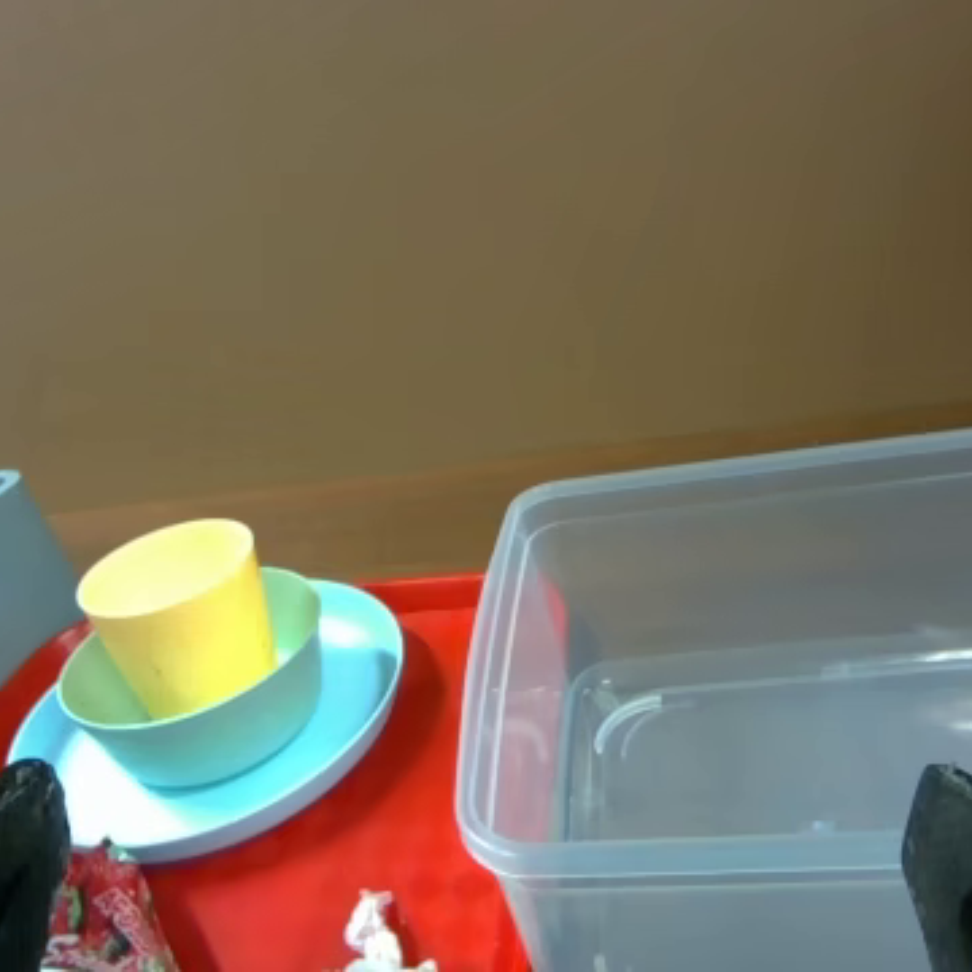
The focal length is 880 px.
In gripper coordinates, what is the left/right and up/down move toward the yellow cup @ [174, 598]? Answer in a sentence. In the gripper's frame, pointing the fingers straight at the yellow cup @ [174, 598] calls for a shift of 12.7 cm left and 11.6 cm down.
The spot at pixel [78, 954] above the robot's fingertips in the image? No.
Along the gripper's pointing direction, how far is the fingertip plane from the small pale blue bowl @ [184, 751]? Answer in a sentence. Ignoring sideways offset, the small pale blue bowl @ [184, 751] is ahead of the fingertips along the approach axis by 20.2 cm.
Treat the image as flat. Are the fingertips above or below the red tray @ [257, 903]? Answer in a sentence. In the image, the fingertips are above the red tray @ [257, 903].
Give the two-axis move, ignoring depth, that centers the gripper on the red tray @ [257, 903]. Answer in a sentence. For a straight-on approach to the red tray @ [257, 903], shift the end effector 8.4 cm left and 19.9 cm down.
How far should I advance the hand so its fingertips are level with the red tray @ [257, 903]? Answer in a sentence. Ignoring sideways offset, the red tray @ [257, 903] is ahead of the fingertips along the approach axis by 15.2 cm.
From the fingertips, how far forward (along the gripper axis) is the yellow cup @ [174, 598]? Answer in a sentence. Along where the gripper points, the separation between its tips and the yellow cup @ [174, 598] is 22.7 cm.
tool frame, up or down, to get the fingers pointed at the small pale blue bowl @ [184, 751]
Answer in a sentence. In the end effector's frame, the vertical direction toward the small pale blue bowl @ [184, 751] is down.
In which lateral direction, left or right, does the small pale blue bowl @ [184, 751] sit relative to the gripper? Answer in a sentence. With the gripper as reference, the small pale blue bowl @ [184, 751] sits to the left.
